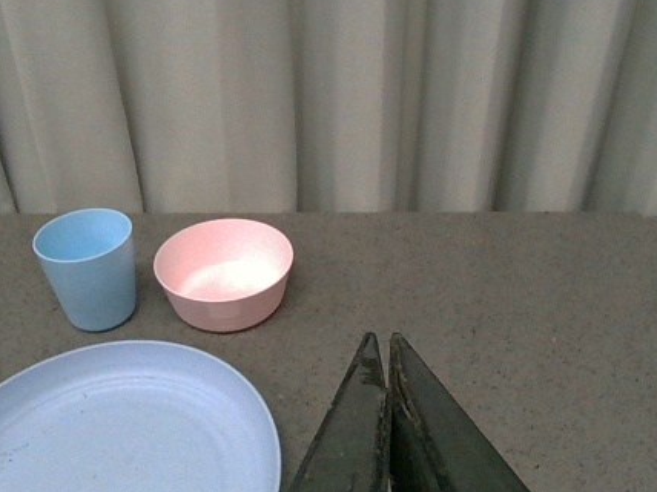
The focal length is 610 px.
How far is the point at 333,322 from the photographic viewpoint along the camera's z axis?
529 millimetres

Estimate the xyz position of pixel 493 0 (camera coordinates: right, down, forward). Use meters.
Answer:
(0.154, -0.230, 0.561)

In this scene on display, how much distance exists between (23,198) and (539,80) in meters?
0.581

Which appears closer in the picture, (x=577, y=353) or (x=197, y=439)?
(x=197, y=439)

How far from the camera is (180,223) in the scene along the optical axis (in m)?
0.668

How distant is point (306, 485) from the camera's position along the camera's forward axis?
6.9 cm

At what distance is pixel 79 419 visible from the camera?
43.5 centimetres

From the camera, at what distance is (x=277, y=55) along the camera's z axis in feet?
1.937

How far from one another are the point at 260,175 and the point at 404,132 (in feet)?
0.537

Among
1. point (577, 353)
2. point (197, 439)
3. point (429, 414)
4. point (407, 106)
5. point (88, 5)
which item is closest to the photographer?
point (429, 414)

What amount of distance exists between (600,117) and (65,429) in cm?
58.1

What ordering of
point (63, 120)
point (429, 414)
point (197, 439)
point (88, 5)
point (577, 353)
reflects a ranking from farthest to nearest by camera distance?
1. point (63, 120)
2. point (88, 5)
3. point (577, 353)
4. point (197, 439)
5. point (429, 414)

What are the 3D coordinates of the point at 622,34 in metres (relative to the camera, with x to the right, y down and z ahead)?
(0.287, -0.207, 0.588)

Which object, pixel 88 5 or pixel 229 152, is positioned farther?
pixel 229 152

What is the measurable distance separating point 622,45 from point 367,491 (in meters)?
0.650

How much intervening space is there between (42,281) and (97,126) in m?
0.163

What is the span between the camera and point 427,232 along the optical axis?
653 millimetres

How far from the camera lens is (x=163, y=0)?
0.546m

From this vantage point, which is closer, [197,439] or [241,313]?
[197,439]

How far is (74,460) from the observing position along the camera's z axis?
0.408m

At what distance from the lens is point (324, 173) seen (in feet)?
2.227

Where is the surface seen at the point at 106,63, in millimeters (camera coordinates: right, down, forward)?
(-215, -177, 579)

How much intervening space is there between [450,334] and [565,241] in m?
0.203
